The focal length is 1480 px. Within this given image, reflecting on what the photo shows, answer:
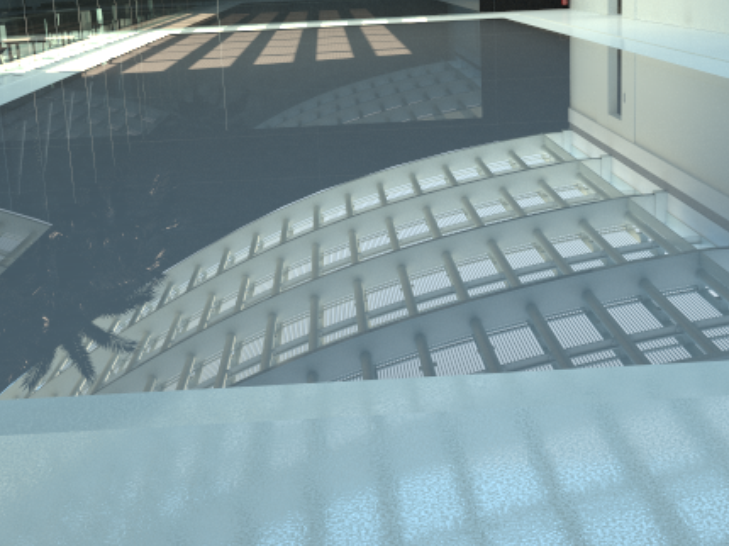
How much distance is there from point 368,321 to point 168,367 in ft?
3.20

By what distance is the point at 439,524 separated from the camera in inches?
147

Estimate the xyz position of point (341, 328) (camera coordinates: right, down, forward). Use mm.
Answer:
(-94, 232, 6124)

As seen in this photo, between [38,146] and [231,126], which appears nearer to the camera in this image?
[38,146]

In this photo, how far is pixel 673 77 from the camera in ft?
58.8

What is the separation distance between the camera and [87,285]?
7258mm

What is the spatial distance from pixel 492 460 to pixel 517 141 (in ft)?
27.1

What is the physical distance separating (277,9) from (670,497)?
37918 millimetres

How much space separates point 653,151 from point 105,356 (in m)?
6.37

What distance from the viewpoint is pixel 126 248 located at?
8231 millimetres

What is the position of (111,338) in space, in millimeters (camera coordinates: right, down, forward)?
(-1050, 275, 6147)

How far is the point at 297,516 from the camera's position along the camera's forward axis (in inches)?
152

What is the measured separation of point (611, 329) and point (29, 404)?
7.46 ft

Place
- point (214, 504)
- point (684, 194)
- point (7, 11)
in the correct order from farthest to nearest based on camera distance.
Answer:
point (7, 11) > point (684, 194) > point (214, 504)

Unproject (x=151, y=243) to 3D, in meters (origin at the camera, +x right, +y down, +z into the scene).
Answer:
(-1.19, -0.16, 8.35)

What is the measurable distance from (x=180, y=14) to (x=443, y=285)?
3507 cm

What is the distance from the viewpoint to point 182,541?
3.72 metres

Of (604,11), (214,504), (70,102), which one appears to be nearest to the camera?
(214,504)

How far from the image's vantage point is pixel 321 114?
15.4 m

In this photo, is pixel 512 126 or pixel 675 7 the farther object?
pixel 675 7

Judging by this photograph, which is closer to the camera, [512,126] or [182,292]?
[182,292]

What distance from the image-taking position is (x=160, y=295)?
6.94m

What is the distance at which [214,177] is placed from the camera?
10994mm
